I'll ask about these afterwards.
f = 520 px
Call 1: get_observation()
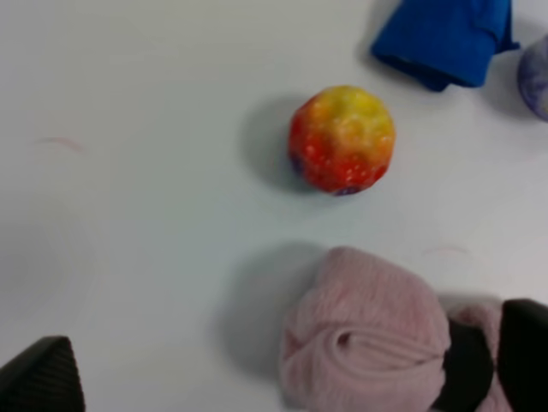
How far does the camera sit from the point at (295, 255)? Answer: Roughly 14.5 in.
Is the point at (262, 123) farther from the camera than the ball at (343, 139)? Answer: Yes.
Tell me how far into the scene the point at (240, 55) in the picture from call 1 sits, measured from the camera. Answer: Looks like 15.2 in.
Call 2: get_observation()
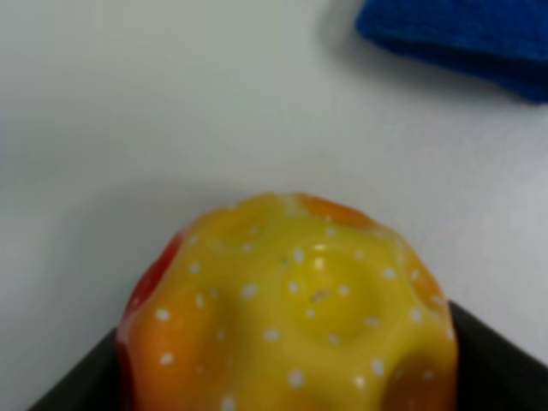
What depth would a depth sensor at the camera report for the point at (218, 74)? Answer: Close to 5.9 in.
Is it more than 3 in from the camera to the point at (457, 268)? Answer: Yes.
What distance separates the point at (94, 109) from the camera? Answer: 5.9 in or so.
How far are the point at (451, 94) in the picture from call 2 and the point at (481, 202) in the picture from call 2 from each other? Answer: About 1.3 in, straight-line.
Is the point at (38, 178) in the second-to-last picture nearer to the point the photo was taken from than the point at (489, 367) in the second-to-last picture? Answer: No.
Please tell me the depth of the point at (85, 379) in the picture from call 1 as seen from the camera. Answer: The point at (85, 379) in the picture from call 1 sits about 13.8 in away.
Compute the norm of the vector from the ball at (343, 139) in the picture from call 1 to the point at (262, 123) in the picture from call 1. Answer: Close to 3.2 in.
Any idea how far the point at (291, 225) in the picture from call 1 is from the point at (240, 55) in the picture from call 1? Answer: Best guess: 5.2 in.
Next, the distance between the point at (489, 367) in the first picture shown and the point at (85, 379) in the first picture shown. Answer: Around 10.0 in, point to point.
